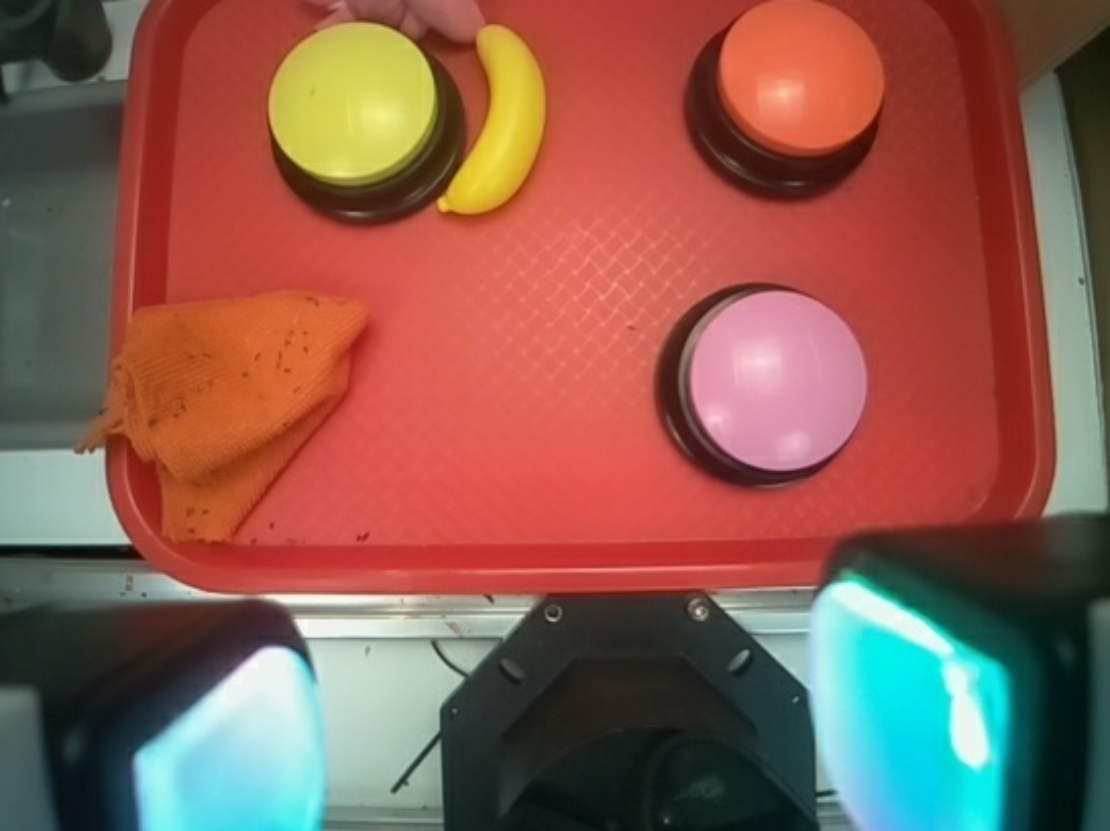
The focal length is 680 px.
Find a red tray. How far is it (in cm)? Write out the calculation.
Location: (559, 471)
Edge pixels: (117, 258), (1035, 258)
Span in pixels = 1035 - 117 = 918 px
Actual span ~ 40.4 cm
Distance from the camera = focal length * actual span / span in pixels = 680 * 40.4 / 918 = 29.9 cm
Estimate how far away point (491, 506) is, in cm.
28.5
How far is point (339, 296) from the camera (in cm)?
29.2
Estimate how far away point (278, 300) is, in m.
0.26
